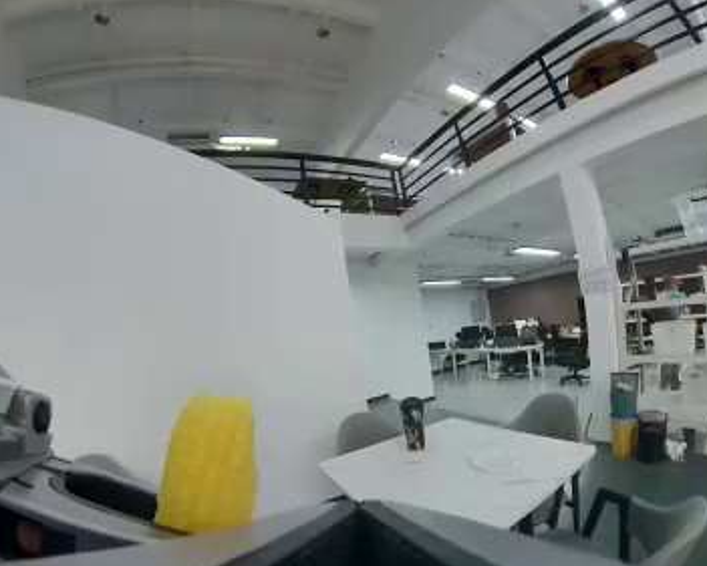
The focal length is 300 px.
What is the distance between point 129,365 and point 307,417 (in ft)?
3.265

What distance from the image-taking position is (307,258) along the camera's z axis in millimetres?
1976

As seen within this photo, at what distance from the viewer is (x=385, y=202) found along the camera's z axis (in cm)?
487.8

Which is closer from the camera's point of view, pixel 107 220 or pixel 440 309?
pixel 107 220

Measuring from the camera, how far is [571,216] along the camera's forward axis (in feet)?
7.484

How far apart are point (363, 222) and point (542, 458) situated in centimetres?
362.7

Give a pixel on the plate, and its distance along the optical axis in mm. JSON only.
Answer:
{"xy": [494, 458], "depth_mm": 805}

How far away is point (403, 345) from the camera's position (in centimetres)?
531.4

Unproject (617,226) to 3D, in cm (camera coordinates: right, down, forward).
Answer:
(444.7, -119.9, 435.7)

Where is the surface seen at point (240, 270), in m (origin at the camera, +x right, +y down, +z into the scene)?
(-0.628, -0.082, 1.679)

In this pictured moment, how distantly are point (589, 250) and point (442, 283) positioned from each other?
13.987 ft

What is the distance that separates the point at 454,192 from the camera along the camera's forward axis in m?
3.440

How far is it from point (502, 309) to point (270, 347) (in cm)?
661.5

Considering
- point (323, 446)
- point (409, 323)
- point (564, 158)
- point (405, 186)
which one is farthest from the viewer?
point (409, 323)

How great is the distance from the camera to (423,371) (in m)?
5.345

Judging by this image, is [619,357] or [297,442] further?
[619,357]

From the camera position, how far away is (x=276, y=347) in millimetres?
1669

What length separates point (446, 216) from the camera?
3674 millimetres
